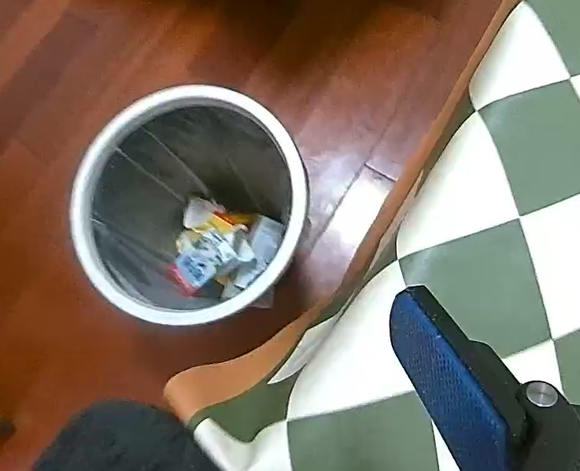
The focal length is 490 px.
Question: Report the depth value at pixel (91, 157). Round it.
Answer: About 0.50 m.

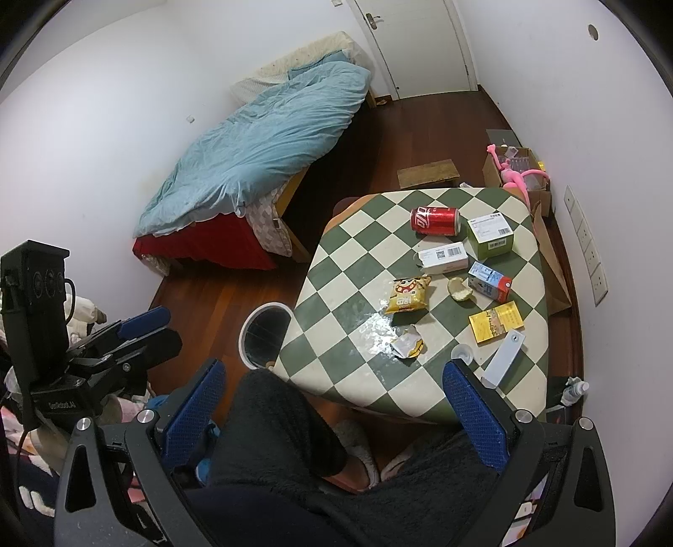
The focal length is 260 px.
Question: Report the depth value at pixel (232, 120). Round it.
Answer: About 2.03 m.

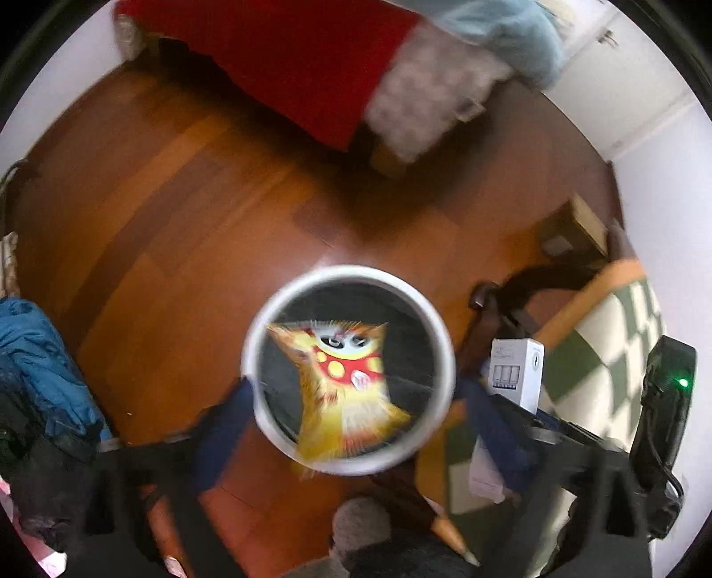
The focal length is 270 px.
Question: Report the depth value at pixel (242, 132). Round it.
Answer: About 0.64 m.

